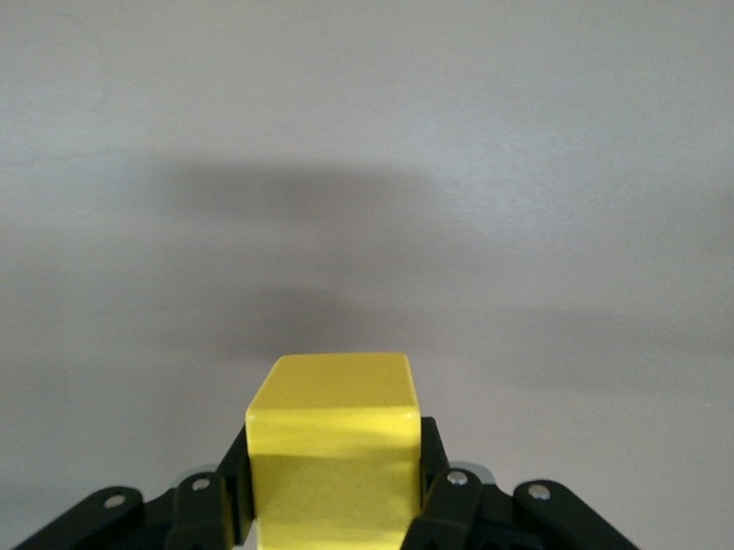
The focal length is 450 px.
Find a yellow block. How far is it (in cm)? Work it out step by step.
Location: (333, 423)
Opposite edges: (249, 451), (419, 451)
Size in pixels = 419 - 249 = 170 px
True size ≈ 4.8 cm
Depth = focal length · true size / size in pixels = 450 · 4.8 / 170 = 12.7 cm
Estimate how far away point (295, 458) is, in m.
0.125
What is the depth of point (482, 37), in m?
0.257
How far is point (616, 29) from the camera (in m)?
0.252
